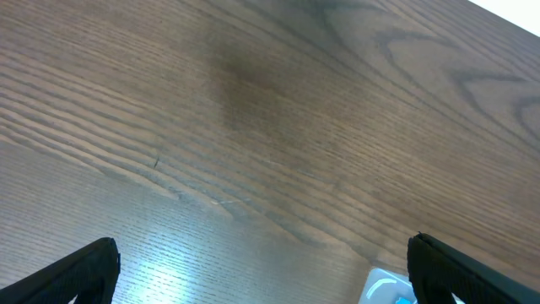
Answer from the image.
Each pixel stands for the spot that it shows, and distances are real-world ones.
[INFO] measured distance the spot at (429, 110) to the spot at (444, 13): 12.9cm
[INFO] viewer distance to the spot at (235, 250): 28.7cm
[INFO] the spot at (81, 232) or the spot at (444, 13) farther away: The spot at (444, 13)
